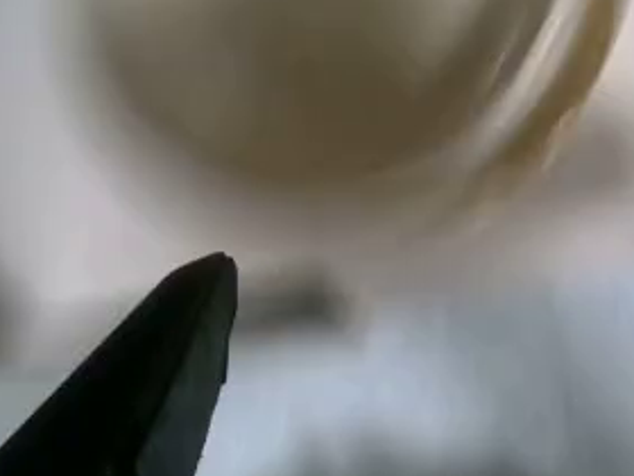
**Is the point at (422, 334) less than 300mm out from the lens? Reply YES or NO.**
NO.

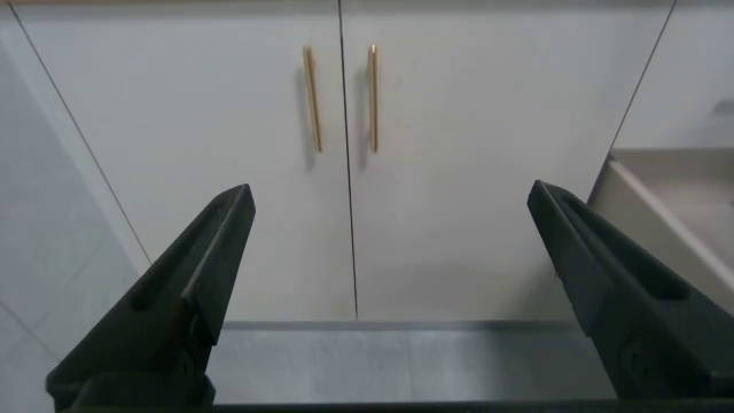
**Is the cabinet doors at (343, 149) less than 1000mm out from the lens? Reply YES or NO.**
YES.

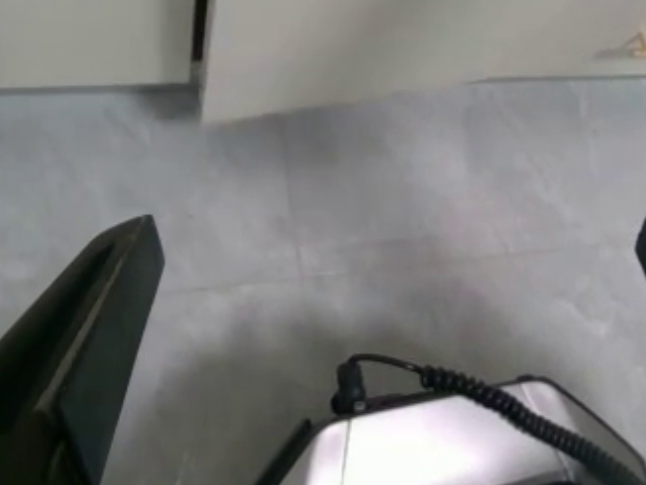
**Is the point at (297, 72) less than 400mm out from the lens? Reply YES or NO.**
NO.

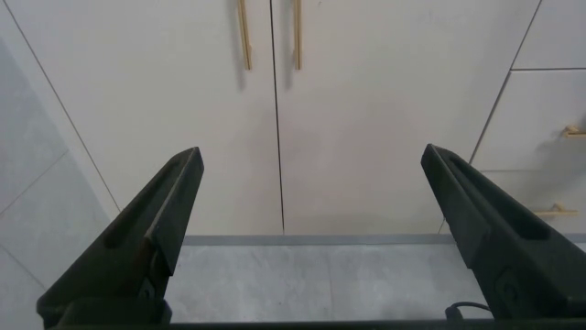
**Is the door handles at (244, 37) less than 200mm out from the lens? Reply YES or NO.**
NO.

